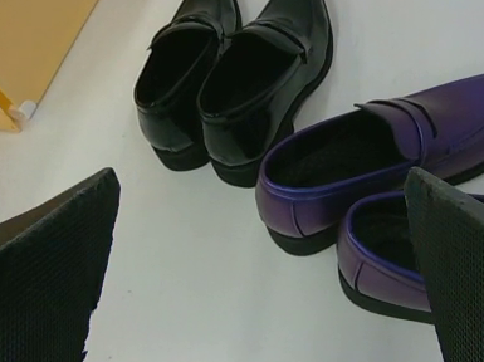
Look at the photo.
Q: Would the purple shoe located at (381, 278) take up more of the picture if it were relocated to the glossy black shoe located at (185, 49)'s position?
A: No
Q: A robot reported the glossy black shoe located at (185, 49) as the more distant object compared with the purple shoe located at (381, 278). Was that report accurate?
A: Yes
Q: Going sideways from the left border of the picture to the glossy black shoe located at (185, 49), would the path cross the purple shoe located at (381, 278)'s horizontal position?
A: No
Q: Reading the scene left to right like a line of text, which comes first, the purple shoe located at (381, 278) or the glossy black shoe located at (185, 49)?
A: The glossy black shoe
